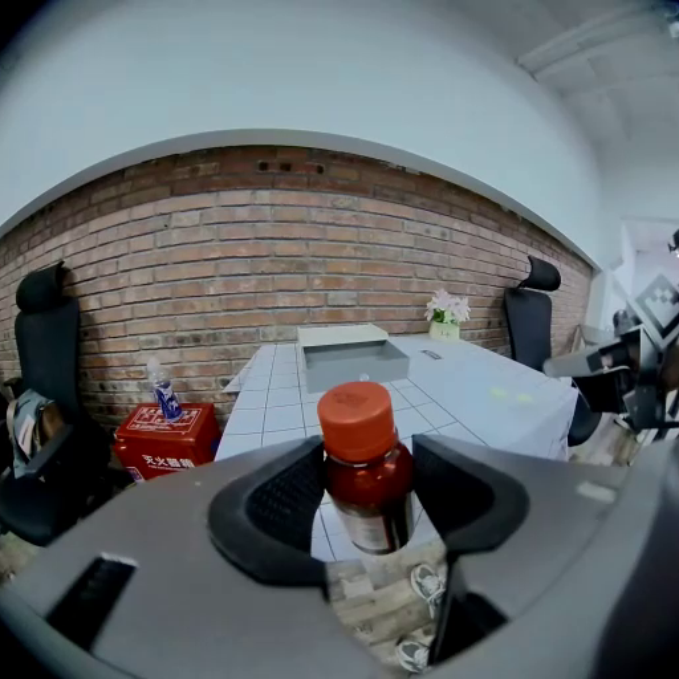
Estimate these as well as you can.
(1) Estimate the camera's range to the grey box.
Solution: 43 centimeters, roughly.
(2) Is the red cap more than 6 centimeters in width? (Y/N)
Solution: N.
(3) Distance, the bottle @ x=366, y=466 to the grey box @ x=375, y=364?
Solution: Close to 35 centimeters.
